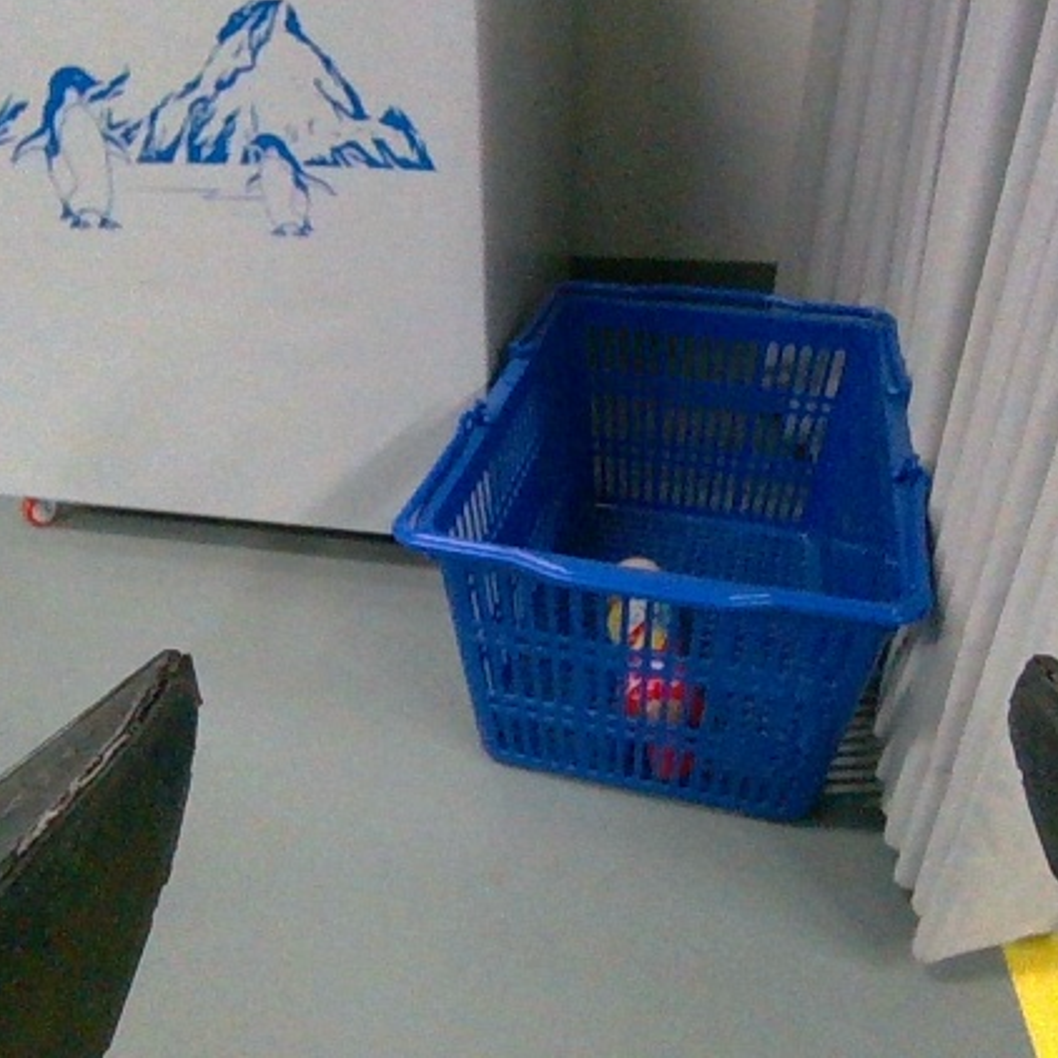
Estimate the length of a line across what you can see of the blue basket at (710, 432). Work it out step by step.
Actual span ≈ 33.3 cm
Edges: (409, 505), (928, 580)
Span in the image = √((928 - 409)² + (580 - 505)²) = 524 px
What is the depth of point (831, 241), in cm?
106.3
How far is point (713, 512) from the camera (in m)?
1.050
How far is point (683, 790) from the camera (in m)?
0.765
